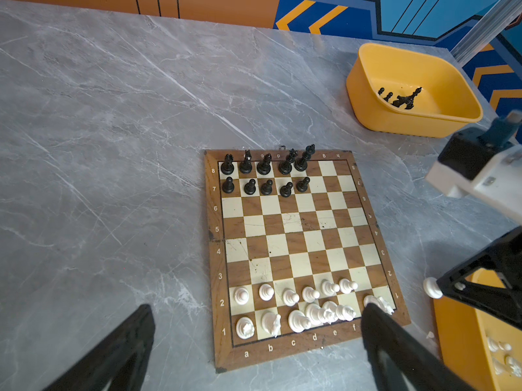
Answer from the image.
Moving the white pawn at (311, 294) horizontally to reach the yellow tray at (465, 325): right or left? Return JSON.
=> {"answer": "right"}
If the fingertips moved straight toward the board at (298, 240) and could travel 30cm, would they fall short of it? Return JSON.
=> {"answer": false}
